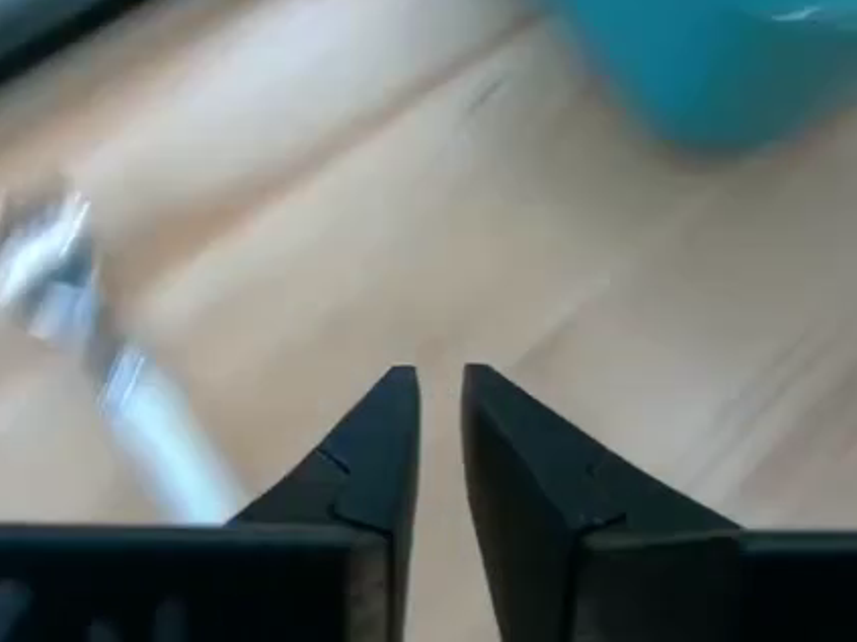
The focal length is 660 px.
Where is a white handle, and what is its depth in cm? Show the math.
Position in the image: (161, 432)
Endpoints: (134, 461), (197, 423)
Span in pixels = √((197 − 134)² + (461 − 423)²) = 74 px
Real span ≈ 2.0 cm
Distance from the camera = focal length × real span ÷ span in pixels = 660 × 2.0 ÷ 74 = 17.8 cm
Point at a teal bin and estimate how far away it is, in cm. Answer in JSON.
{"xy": [754, 17], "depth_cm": 14.3}
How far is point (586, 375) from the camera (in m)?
0.195
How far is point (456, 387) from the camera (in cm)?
19.4
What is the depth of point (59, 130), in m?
0.231
